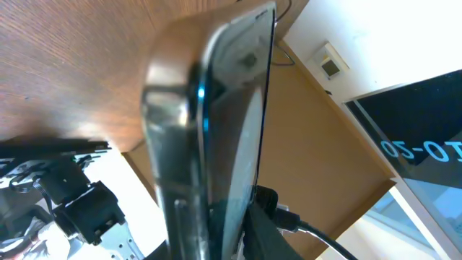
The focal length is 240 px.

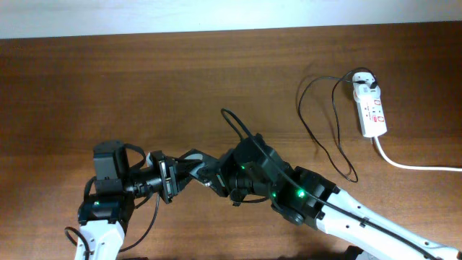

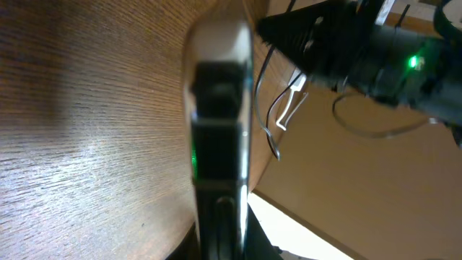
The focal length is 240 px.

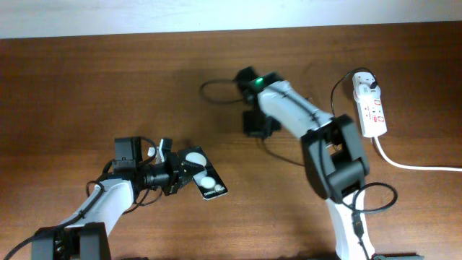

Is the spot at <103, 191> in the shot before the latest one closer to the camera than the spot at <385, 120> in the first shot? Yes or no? Yes
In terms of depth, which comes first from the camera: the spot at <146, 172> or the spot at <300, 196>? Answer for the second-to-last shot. The spot at <146, 172>
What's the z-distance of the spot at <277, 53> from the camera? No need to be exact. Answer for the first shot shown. 101 cm
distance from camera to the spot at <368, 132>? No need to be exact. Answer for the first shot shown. 100 cm
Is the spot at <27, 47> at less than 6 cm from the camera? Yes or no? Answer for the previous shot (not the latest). No
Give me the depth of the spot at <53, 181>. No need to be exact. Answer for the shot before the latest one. 12 cm
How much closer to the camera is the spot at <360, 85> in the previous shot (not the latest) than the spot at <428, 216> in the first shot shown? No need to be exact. 81 cm
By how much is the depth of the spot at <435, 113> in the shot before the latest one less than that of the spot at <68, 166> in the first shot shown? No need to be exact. 22 cm
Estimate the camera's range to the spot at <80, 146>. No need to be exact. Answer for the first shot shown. 49 cm
